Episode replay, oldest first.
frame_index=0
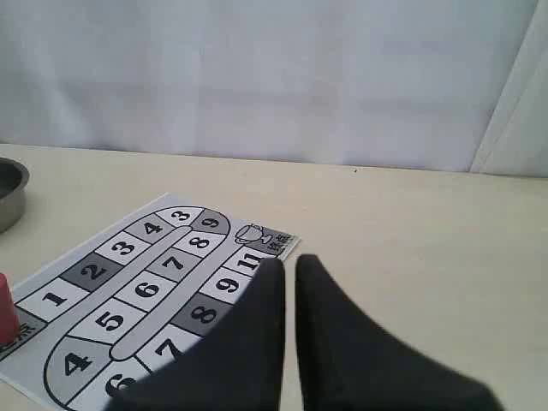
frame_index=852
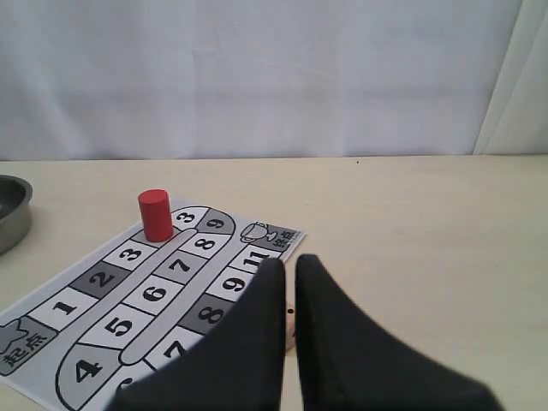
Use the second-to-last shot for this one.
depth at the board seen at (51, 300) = 40.3 cm
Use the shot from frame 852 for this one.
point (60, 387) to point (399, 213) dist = 41.9 cm
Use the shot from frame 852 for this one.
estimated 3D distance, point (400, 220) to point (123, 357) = 35.6 cm
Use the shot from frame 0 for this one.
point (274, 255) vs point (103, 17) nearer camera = point (274, 255)
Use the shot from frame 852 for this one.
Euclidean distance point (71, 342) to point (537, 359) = 39.4 cm
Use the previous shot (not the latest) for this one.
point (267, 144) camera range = 72.0 cm
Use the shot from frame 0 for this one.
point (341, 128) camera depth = 70.2 cm
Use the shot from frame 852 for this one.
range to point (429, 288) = 42.6 cm
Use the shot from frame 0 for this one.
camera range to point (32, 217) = 52.9 cm
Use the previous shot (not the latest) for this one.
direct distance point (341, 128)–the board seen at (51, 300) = 48.5 cm
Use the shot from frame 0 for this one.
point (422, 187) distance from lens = 66.9 cm
